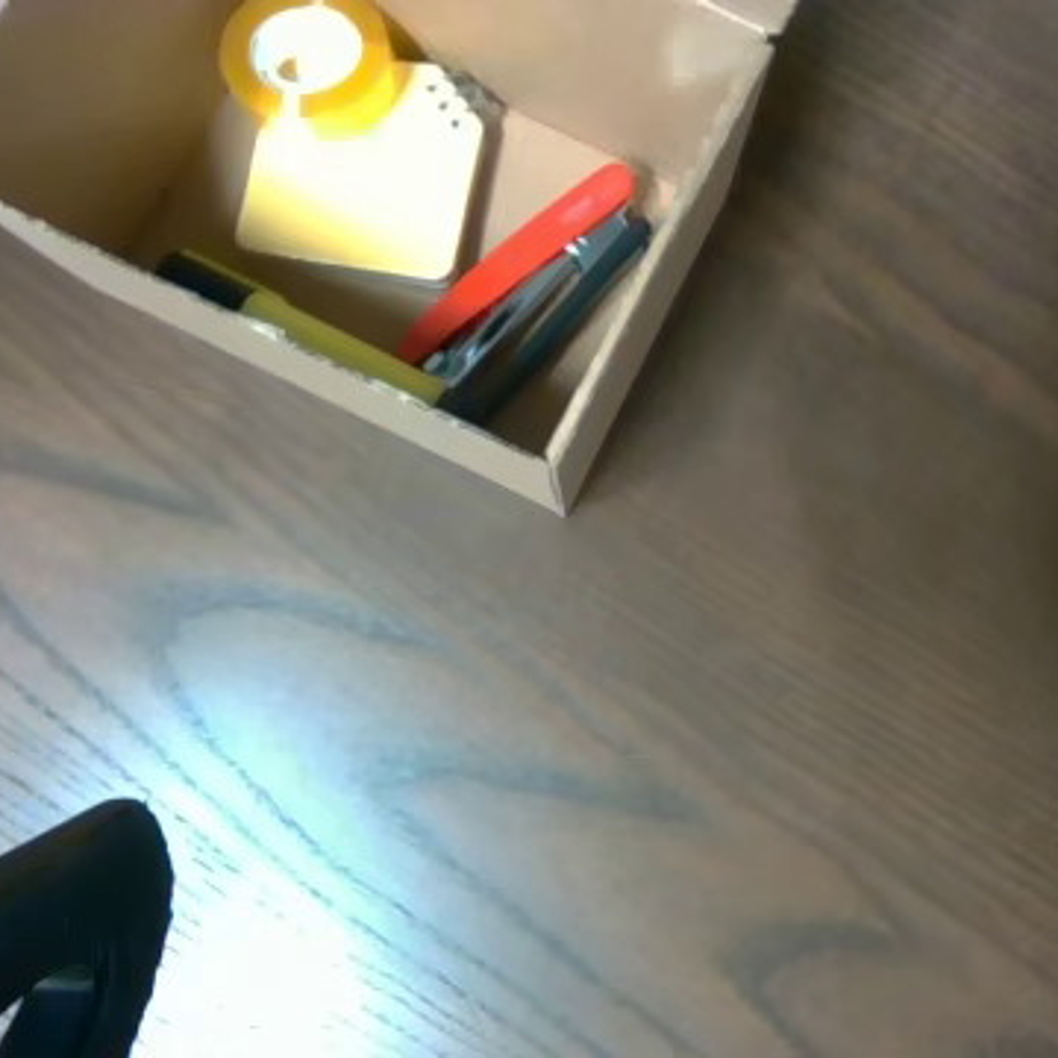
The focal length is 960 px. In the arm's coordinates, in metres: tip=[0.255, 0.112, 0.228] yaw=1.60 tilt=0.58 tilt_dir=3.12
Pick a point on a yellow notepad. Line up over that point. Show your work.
Yellow notepad: pixel (354, 204)
Going straight down, the gripper lands at: (598, 731)
Gap right in the picture: about -0.088 m
Gap up in the picture: about 0.184 m
Picture right, in the arm's axes = (cos(yaw), sin(yaw)) = (cos(1.60), sin(1.60)) = (-0.029, 1.000)
Picture up, in the arm's axes = (-sin(yaw), cos(yaw)) = (-1.000, -0.029)
Move = gap right * picture right + gap up * picture up = -0.088 * (-0.029, 1.000) + 0.184 * (-1.000, -0.029) = (-0.181, -0.093) m
Target = tip + move = (0.255, 0.112) + (-0.181, -0.093) = (0.074, 0.019) m
Length of the move = sqrt((-0.181)^2 + (-0.093)^2) = 0.203 m
Lined up before the move (within 0.02 m)? 0.203 >= 0.02, so no
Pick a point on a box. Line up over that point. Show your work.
Box: pixel (80, 133)
Going straight down, the gripper lands at: (598, 731)
Gap right in the picture: about -0.164 m
Gap up in the picture: about 0.186 m
Picture right, in the arm's axes = (cos(yaw), sin(yaw)) = (cos(1.60), sin(1.60)) = (-0.029, 1.000)
Picture up, in the arm's axes = (-sin(yaw), cos(yaw)) = (-1.000, -0.029)
Move = gap right * picture right + gap up * picture up = -0.164 * (-0.029, 1.000) + 0.186 * (-1.000, -0.029) = (-0.181, -0.169) m
Target = tip + move = (0.255, 0.112) + (-0.181, -0.169) = (0.074, -0.057) m
Length of the move = sqrt((-0.181)^2 + (-0.169)^2) = 0.248 m
Lined up before the move (within 0.02 m)? 0.248 >= 0.02, so no
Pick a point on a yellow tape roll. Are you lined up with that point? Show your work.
Yellow tape roll: pixel (310, 63)
Going straight down, the gripper lands at: (598, 731)
Gap right in the picture: about -0.103 m
Gap up in the picture: about 0.231 m
Picture right, in the arm's axes = (cos(yaw), sin(yaw)) = (cos(1.60), sin(1.60)) = (-0.029, 1.000)
Picture up, in the arm's axes = (-sin(yaw), cos(yaw)) = (-1.000, -0.029)
Move = gap right * picture right + gap up * picture up = -0.103 * (-0.029, 1.000) + 0.231 * (-1.000, -0.029) = (-0.228, -0.110) m
Target = tip + move = (0.255, 0.112) + (-0.228, -0.110) = (0.027, 0.002) m
Length of the move = sqrt((-0.228)^2 + (-0.110)^2) = 0.253 m
Lined up (within 0.02 m)? 0.253 >= 0.02, so no
